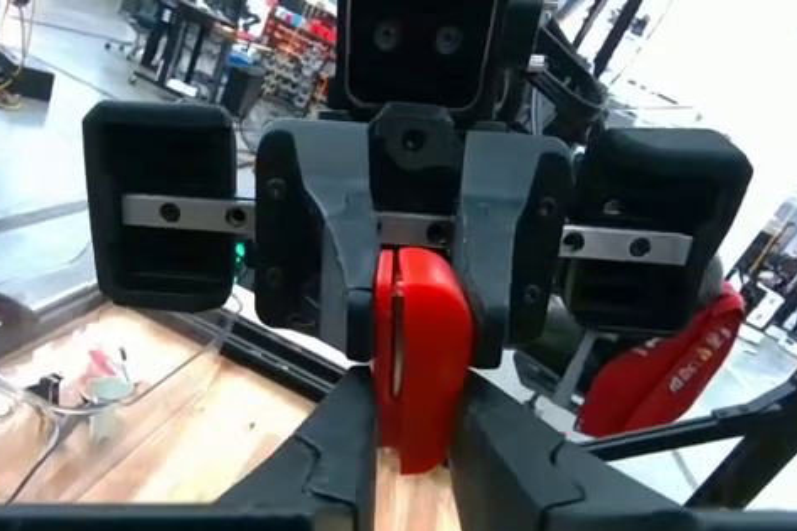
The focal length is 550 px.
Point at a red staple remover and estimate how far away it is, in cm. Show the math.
Location: (425, 334)
Edge pixels: (423, 250), (423, 471)
Apparent span = 471 - 250 = 221 px
Real span ≈ 4.0 cm
Depth = focal length × real span / apparent span = 550 × 4.0 / 221 = 10.0 cm
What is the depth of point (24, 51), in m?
4.183
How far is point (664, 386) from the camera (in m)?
1.547
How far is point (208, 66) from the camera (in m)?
4.776
